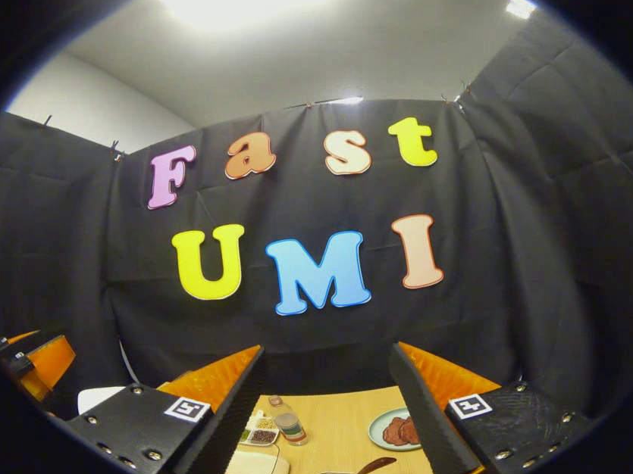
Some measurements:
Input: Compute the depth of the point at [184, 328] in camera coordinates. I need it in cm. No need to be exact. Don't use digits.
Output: Eighty-five centimetres.
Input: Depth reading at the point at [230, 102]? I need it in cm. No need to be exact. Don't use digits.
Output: Two hundred twenty-one centimetres.
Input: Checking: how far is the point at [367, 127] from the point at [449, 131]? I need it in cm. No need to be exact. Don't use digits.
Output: Forty centimetres.
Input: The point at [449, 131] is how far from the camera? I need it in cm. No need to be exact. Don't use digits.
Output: Ninety-four centimetres.
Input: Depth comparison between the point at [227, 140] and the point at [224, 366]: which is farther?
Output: The point at [227, 140].
